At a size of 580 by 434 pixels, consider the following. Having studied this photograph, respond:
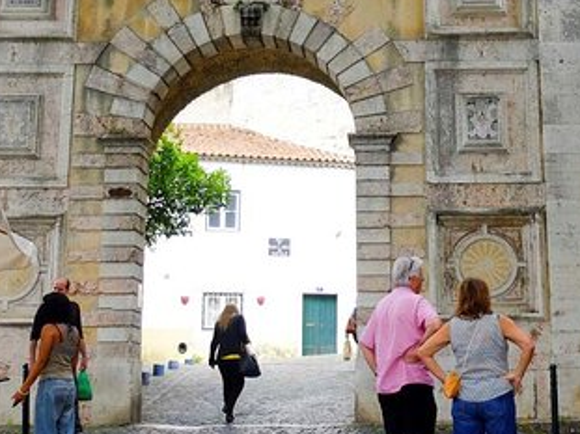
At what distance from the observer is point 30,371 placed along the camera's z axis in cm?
724

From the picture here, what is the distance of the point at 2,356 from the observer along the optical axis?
38.2 ft

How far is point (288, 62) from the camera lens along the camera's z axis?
524 inches

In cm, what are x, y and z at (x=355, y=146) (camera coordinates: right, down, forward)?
(72, -78, 1169)

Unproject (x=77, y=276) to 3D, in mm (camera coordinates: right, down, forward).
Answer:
(-2272, 636, 11731)

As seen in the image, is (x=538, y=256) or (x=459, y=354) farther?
(x=538, y=256)

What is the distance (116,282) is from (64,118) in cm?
194

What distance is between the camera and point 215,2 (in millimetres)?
12177

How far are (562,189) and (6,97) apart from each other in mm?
6269

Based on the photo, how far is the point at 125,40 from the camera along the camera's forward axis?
1219cm

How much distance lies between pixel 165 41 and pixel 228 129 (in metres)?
21.6

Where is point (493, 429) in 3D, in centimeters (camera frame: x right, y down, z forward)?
(103, 108, 537)

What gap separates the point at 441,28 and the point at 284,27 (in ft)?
5.87

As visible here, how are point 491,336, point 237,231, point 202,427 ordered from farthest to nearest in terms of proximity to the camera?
point 237,231 > point 202,427 > point 491,336

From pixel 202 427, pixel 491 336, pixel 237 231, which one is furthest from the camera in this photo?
pixel 237 231

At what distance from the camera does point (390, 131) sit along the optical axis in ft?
38.5

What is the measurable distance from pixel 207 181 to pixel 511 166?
11.5 meters

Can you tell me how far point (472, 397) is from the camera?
5.39 m

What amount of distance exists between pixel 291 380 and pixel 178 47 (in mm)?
7667

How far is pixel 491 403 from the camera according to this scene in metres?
5.36

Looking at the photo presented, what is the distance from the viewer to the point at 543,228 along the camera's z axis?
1142cm

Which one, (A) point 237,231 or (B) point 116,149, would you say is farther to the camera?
(A) point 237,231

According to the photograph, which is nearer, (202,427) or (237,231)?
(202,427)
